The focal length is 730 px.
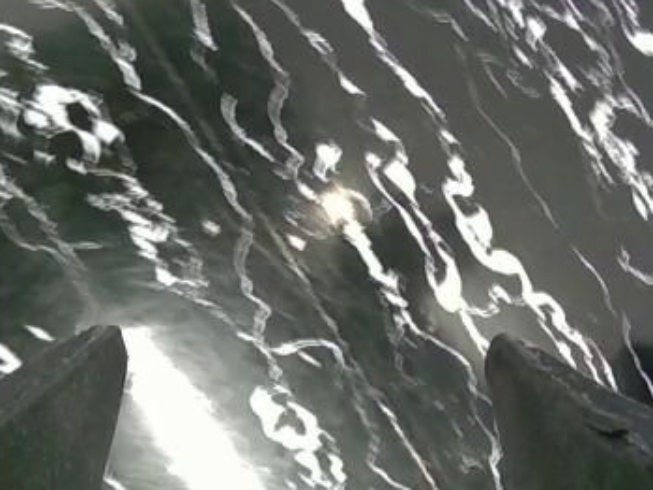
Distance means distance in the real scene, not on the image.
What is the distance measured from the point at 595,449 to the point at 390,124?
0.363 m

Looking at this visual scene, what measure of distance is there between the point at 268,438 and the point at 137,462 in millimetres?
69

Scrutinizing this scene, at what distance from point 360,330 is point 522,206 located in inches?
5.66

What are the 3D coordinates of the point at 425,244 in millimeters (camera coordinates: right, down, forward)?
(60, 0, 442)

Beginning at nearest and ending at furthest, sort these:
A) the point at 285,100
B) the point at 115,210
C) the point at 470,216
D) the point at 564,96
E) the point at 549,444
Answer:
the point at 549,444 → the point at 115,210 → the point at 285,100 → the point at 470,216 → the point at 564,96

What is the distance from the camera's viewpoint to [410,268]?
43.5 centimetres

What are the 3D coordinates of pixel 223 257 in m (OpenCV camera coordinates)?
(-0.055, 0.007, 0.391)

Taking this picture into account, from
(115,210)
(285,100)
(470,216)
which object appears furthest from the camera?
(470,216)

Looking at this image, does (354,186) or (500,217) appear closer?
(354,186)

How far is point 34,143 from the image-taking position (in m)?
0.362

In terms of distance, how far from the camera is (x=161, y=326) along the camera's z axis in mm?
372

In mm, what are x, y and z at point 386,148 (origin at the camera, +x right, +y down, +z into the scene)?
(36, -58, 442)

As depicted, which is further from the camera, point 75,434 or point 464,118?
point 464,118

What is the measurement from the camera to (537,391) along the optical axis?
0.401ft

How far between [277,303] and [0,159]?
0.520ft

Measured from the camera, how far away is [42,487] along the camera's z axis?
103 millimetres

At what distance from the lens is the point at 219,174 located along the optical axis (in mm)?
398

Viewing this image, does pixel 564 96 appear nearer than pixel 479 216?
No

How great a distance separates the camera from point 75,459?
11.8 cm

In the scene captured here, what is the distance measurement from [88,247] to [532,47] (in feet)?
1.061

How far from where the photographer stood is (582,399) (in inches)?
4.16

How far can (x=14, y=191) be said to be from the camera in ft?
1.162

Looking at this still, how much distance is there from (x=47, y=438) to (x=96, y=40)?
319mm
